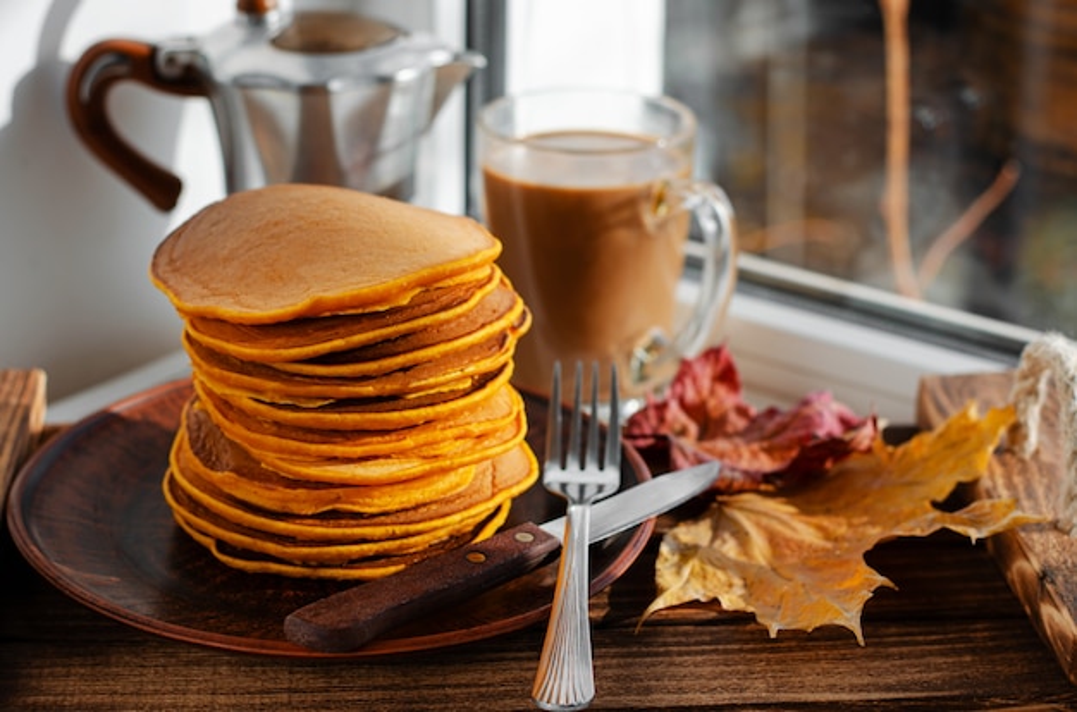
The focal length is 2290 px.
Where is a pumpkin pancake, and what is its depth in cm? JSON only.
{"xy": [369, 527], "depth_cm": 84.4}
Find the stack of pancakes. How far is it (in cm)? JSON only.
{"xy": [341, 382], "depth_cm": 82.2}
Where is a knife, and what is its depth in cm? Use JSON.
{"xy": [477, 566], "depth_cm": 83.3}
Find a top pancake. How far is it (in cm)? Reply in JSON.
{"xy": [312, 253], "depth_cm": 83.5}
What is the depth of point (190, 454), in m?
0.877
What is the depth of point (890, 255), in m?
1.270
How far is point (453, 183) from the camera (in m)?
1.346
